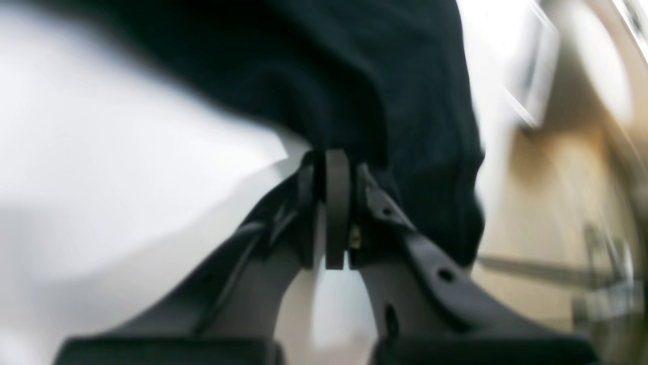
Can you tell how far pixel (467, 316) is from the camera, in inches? About 2.1in.
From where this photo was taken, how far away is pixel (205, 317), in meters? About 0.052m.
